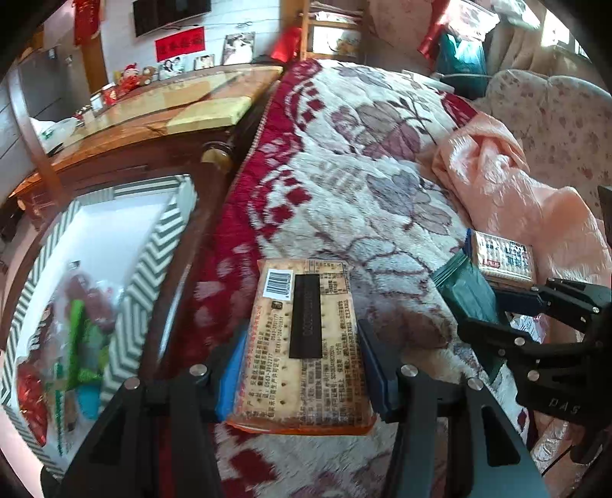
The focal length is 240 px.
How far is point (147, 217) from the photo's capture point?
22.9 centimetres

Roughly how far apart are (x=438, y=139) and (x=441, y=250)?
274 millimetres

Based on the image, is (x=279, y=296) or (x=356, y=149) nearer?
(x=279, y=296)

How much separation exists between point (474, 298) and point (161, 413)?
191 millimetres

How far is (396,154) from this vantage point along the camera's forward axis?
37.6 cm

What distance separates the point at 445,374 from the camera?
0.510ft

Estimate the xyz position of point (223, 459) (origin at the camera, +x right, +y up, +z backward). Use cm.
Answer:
(-5.8, -14.0, -11.9)

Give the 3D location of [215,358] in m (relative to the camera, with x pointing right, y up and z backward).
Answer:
(-0.035, -0.038, -0.085)

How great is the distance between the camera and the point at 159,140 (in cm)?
43.4

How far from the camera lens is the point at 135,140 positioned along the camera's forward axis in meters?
0.40

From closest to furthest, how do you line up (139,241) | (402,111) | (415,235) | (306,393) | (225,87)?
(306,393)
(139,241)
(415,235)
(402,111)
(225,87)

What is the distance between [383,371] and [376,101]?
1.510ft

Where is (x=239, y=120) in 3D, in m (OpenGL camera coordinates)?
(-0.148, 0.336, -0.460)

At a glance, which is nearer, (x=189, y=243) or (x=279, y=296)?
(x=279, y=296)

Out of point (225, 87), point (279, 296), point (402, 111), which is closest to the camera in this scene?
point (279, 296)

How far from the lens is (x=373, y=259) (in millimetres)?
217

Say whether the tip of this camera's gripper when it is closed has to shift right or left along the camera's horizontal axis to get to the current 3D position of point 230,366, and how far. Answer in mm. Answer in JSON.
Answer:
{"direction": "left", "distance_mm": 28}

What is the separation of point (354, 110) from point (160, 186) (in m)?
0.35

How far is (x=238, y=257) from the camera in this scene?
221 millimetres

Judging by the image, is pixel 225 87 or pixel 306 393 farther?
pixel 225 87

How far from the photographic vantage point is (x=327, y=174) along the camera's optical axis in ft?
0.97

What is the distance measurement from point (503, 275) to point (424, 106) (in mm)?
375

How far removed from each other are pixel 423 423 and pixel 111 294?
0.833 ft

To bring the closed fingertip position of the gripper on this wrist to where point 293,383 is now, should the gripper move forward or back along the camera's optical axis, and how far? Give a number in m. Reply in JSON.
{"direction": "back", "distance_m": 0.043}

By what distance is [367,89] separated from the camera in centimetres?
36.3

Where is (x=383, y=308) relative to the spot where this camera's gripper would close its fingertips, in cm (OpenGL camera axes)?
(6.4, 0.0, -4.7)

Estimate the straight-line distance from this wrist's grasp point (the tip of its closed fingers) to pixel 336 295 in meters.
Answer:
0.03
